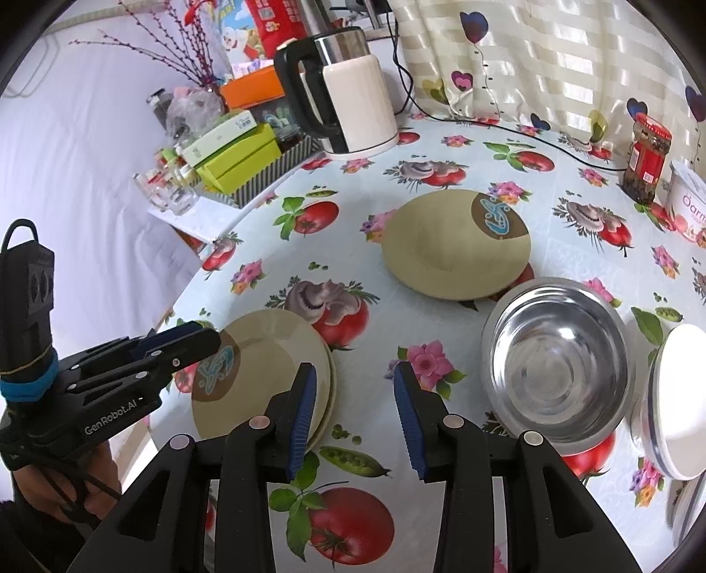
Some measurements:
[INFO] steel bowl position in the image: (558, 362)
